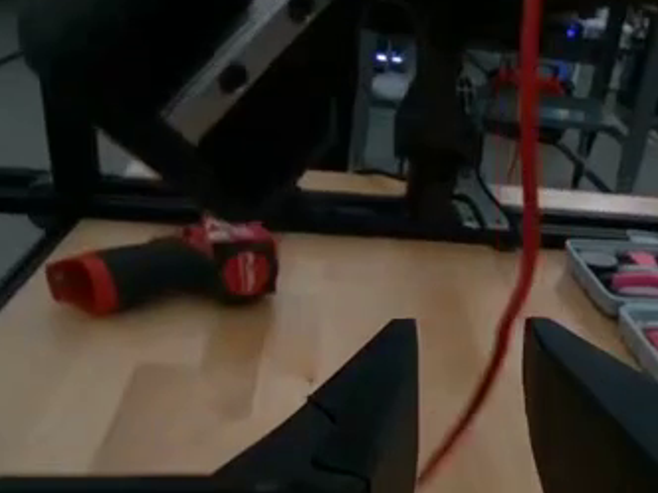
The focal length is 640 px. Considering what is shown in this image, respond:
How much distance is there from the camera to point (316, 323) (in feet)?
1.750

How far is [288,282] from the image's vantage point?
23.17 inches

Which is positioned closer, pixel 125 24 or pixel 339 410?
pixel 339 410

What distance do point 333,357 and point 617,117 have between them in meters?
2.798

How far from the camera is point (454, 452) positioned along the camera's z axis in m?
0.409

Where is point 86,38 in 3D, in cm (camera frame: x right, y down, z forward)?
(-3.8, -3.3, 10.8)

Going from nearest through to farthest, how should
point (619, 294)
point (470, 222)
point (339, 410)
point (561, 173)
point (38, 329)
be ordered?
point (339, 410) → point (38, 329) → point (619, 294) → point (470, 222) → point (561, 173)

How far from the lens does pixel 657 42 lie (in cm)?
240.5

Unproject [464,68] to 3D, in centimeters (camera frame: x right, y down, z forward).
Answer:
(12.8, -16.6, 58.7)

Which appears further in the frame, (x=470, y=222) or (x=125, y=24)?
(x=470, y=222)

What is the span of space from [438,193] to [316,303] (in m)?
0.202

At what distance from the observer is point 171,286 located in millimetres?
539

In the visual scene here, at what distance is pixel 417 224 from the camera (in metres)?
0.677

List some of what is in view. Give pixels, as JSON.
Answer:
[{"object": "hanging strand", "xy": [530, 173]}]

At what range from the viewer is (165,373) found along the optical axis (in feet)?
1.538

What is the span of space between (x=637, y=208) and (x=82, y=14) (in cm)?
78.4

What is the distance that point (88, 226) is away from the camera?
26.01 inches

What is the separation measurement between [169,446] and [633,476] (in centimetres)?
38.1
